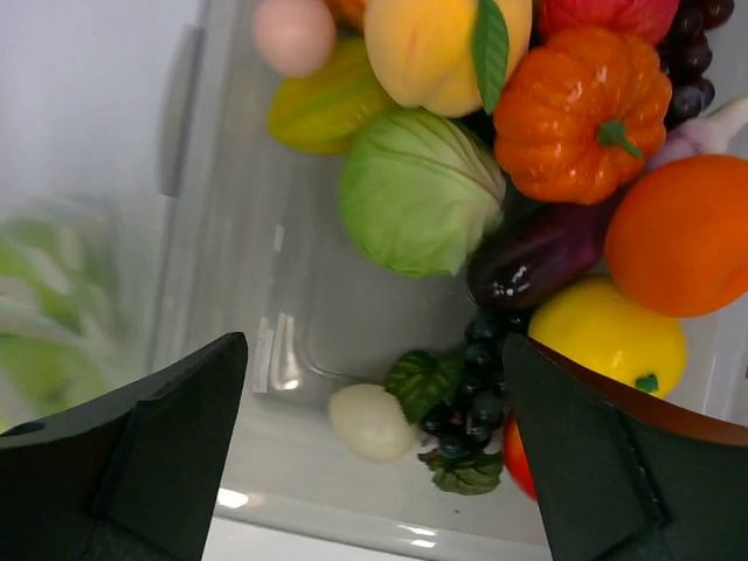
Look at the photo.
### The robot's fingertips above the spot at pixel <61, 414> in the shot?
Yes.

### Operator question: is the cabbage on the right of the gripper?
Yes

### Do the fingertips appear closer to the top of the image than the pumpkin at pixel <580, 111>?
No.

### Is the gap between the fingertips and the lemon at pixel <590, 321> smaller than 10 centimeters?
No

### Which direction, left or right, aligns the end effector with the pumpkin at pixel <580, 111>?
That's right.

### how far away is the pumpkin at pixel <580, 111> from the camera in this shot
I'd estimate 19.7 centimeters.

